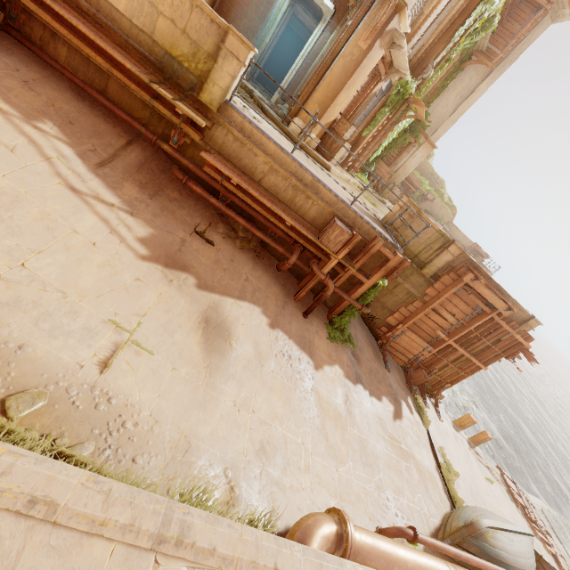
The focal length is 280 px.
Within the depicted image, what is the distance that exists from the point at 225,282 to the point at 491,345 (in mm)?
11568

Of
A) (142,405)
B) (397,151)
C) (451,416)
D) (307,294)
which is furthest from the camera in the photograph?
(451,416)

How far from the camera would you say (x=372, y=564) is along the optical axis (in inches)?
166

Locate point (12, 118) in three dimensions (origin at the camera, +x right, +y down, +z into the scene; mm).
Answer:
(-4591, -2793, 4793)

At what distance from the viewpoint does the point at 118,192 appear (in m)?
5.80

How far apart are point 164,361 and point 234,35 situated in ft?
21.0

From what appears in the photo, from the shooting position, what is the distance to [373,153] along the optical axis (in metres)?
18.5

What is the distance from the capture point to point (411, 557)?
182 inches

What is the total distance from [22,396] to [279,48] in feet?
71.7

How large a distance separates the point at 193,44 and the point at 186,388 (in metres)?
6.80

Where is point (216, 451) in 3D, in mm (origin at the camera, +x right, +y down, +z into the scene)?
(-1025, 2500, 4289)

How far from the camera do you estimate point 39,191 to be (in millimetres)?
4570

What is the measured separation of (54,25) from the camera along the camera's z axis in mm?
5508

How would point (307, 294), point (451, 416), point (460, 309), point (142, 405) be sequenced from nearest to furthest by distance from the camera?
point (142, 405), point (307, 294), point (460, 309), point (451, 416)

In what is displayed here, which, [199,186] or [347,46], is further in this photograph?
[347,46]

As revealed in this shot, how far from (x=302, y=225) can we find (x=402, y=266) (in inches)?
130

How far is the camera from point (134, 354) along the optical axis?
4262 millimetres

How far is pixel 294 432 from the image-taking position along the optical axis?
5840 millimetres

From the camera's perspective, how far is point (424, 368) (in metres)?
12.8

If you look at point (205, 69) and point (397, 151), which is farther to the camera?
point (397, 151)

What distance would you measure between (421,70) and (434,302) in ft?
34.2

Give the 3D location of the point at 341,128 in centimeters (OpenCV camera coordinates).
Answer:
(219, -604, 1102)
